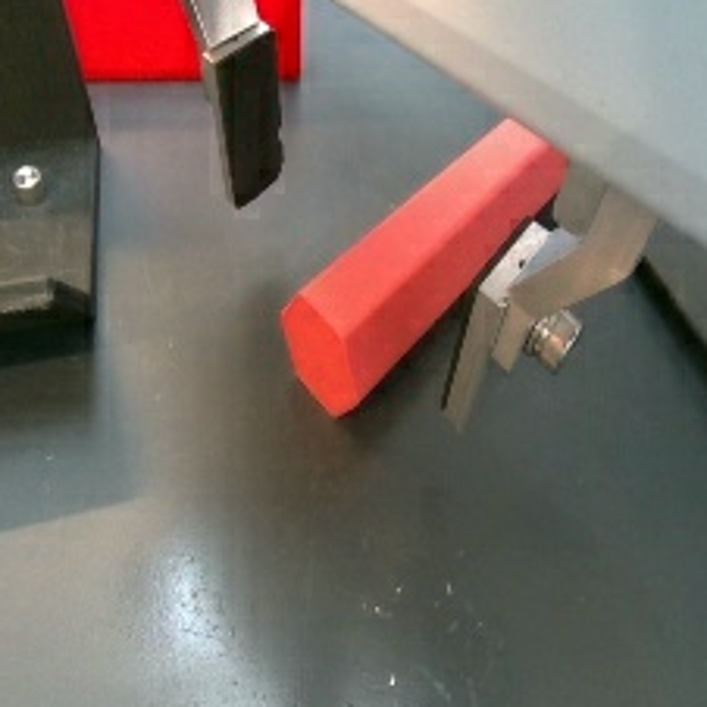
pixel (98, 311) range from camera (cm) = 16.3
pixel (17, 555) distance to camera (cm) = 12.1
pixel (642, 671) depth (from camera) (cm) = 12.6
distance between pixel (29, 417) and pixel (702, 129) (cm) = 16.4
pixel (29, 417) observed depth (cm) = 14.1
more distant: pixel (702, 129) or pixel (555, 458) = pixel (555, 458)
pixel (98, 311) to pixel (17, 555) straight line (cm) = 6.6
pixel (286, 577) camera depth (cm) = 12.7
